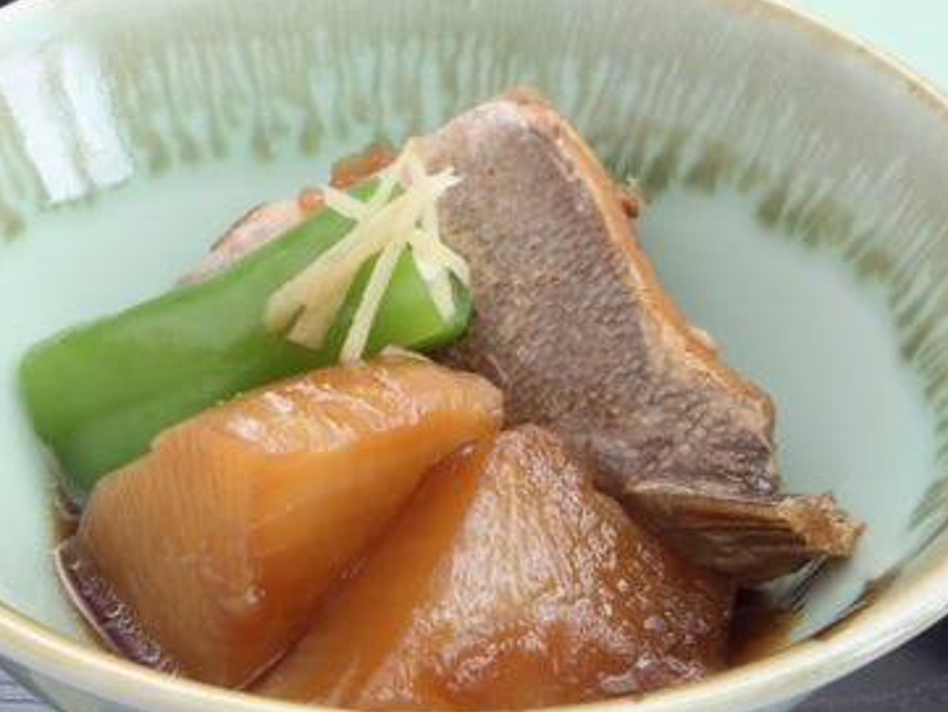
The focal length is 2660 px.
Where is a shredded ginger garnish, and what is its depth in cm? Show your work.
Location: (379, 243)
Opposite edges: (290, 340), (455, 174)
Span in the image = √((455 − 290)² + (340 − 174)²) = 234 px
True span ≈ 2.9 cm
Distance = focal length × true span / span in the image = 2660 × 2.9 / 234 = 33.0 cm
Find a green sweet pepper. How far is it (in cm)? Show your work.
Location: (208, 348)
Opposite edges: (30, 416), (455, 279)
Span in the image = √((455 − 30)² + (416 − 279)²) = 447 px
True span ≈ 5.6 cm
Distance = focal length × true span / span in the image = 2660 × 5.6 / 447 = 33.3 cm
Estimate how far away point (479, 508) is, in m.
0.31
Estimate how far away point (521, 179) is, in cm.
33.7
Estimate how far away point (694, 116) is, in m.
0.35
